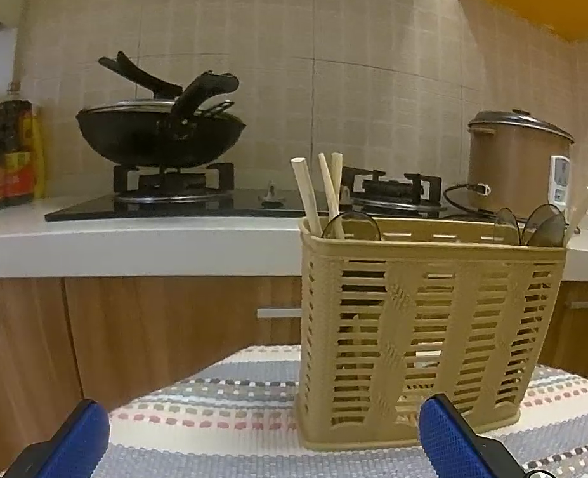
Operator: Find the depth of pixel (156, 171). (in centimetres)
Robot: 66.8cm
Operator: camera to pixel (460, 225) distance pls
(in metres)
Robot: 0.277m
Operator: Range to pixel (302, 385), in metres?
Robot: 0.252m
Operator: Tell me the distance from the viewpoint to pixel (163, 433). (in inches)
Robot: 9.3in
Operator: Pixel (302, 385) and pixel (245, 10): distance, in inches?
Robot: 37.1in
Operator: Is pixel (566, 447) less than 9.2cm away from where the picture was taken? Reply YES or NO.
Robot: NO
